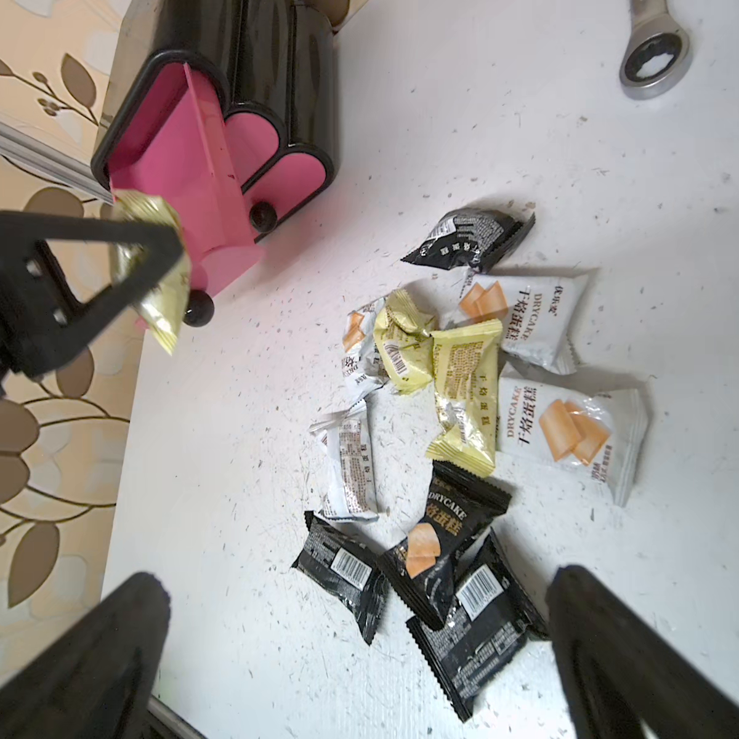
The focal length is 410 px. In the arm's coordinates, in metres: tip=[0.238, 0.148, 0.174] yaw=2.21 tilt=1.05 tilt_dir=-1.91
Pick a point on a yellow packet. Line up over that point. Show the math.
Yellow packet: at (464, 347)
Going straight down, the gripper lands at: (586, 557)
Offset right in the image: about -0.042 m
Offset up in the image: about 0.111 m
Image right, in the arm's axes = (cos(yaw), sin(yaw)) = (cos(2.21), sin(2.21)) = (-0.597, 0.803)
Image up, in the arm's axes = (-sin(yaw), cos(yaw)) = (-0.803, -0.597)
Move = offset right * image right + offset up * image up = -0.042 * (-0.597, 0.803) + 0.111 * (-0.803, -0.597) = (-0.064, -0.100) m
Goal = tip + move = (0.238, 0.148) + (-0.064, -0.100) = (0.174, 0.048) m
Length of the move = sqrt((-0.064)^2 + (-0.100)^2) = 0.119 m
Lined up to begin with (within 0.02 m)? 0.119 >= 0.02, so no
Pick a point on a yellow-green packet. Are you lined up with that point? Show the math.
Yellow-green packet: at (403, 327)
Going straight down, the gripper lands at: (586, 557)
Offset right in the image: about -0.091 m
Offset up in the image: about 0.140 m
Image right, in the arm's axes = (cos(yaw), sin(yaw)) = (cos(2.21), sin(2.21)) = (-0.597, 0.803)
Image up, in the arm's axes = (-sin(yaw), cos(yaw)) = (-0.803, -0.597)
Move = offset right * image right + offset up * image up = -0.091 * (-0.597, 0.803) + 0.140 * (-0.803, -0.597) = (-0.058, -0.157) m
Goal = tip + move = (0.238, 0.148) + (-0.058, -0.157) = (0.180, -0.009) m
Length of the move = sqrt((-0.058)^2 + (-0.157)^2) = 0.167 m
Lined up (within 0.02 m)? 0.167 >= 0.02, so no
